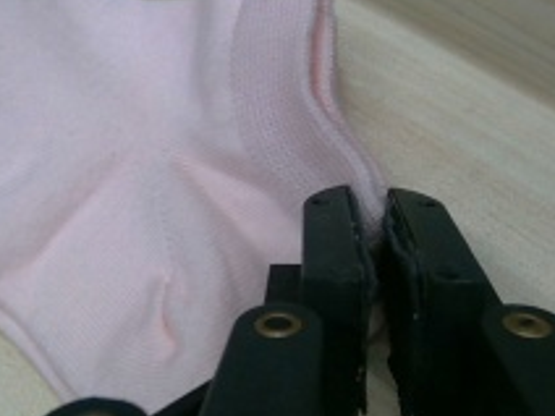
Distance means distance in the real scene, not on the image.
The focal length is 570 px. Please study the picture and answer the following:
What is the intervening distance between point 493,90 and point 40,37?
0.339 feet

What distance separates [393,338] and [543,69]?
0.271 feet

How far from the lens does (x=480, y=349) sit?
0.07m

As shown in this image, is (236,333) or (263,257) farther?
(263,257)

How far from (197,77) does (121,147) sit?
0.02 meters

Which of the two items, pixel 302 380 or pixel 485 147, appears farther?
pixel 485 147

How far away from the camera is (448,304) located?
72 mm

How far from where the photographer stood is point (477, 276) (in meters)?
0.07

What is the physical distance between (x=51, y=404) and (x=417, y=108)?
0.10 metres

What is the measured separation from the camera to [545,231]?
4.49 inches

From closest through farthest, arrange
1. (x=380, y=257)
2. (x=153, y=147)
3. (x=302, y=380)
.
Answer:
(x=302, y=380), (x=380, y=257), (x=153, y=147)

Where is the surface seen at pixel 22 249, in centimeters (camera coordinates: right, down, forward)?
(-4.6, 0.8, 10.6)

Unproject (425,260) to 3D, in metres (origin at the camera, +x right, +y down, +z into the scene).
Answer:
(0.020, 0.007, 0.076)

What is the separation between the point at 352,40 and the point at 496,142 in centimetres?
4.4

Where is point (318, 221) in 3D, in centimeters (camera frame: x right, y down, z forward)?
(0.6, 0.2, 8.7)

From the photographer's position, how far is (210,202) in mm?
105

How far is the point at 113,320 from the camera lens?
9.8 centimetres

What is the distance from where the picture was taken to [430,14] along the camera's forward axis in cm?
14.0

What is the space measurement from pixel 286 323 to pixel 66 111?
7.5 centimetres

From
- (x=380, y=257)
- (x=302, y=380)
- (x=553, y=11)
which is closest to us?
(x=302, y=380)

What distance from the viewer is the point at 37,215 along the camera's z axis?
0.354 feet

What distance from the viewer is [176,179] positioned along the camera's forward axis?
0.11 metres

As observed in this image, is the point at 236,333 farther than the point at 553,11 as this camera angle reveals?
No
